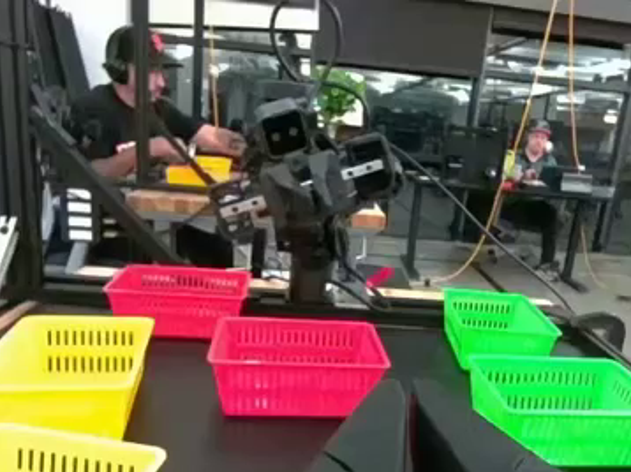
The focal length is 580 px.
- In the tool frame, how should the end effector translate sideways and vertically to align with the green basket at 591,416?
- Right by 16.0 cm, down by 16.8 cm.
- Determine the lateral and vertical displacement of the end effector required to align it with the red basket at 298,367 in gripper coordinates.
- Left by 6.5 cm, down by 14.5 cm.
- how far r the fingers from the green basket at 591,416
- 36.8 cm.
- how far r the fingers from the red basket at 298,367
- 36.2 cm.
